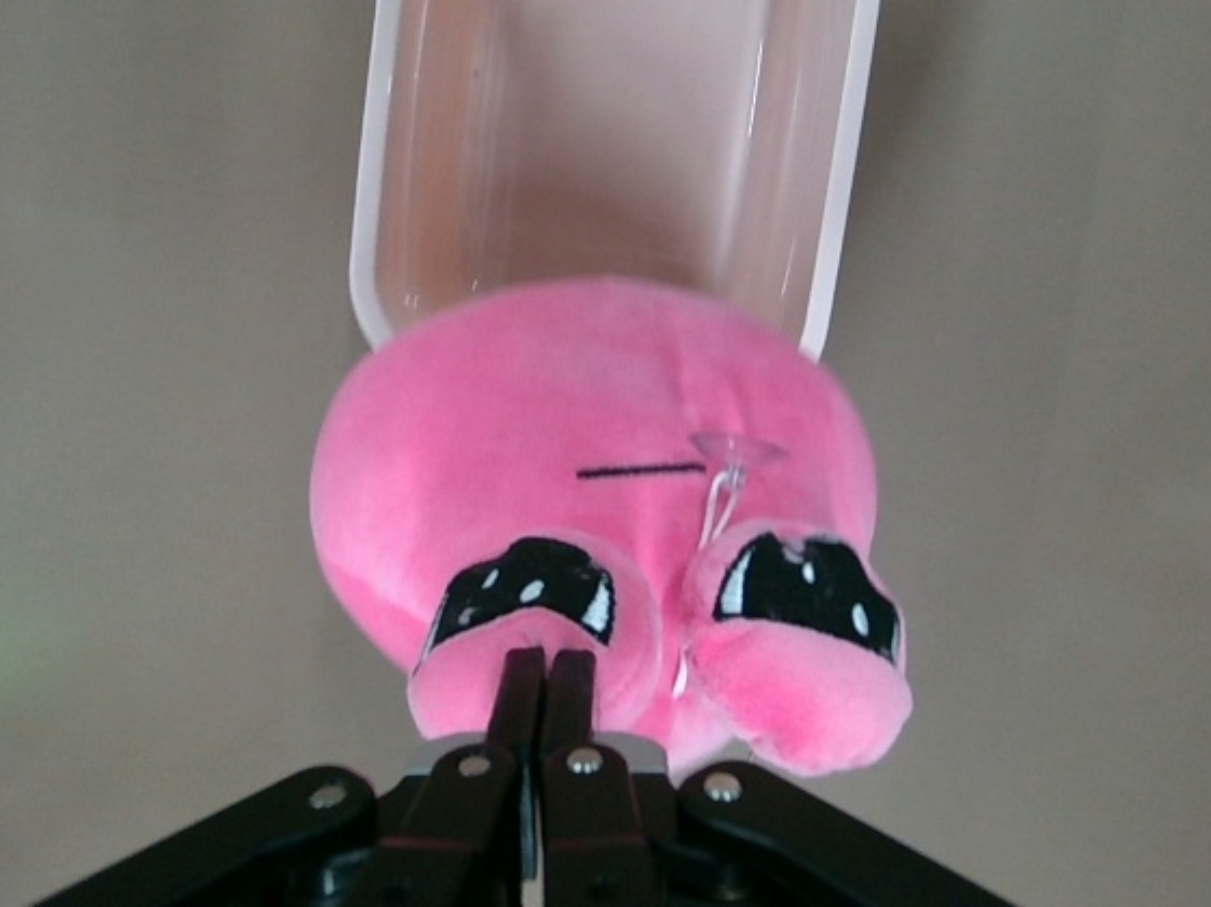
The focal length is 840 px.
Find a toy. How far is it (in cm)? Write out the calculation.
Pixel: (607, 465)
Opposite edges: (312, 499), (870, 537)
Apparent size = sqrt((870 - 312)**2 + (537 - 499)**2) = 559 px
Real size ~ 14.5 cm
Depth = focal length * real size / apparent size = 840 * 14.5 / 559 = 21.8 cm
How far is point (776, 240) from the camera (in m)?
0.497
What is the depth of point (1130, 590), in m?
0.570
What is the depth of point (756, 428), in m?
0.213
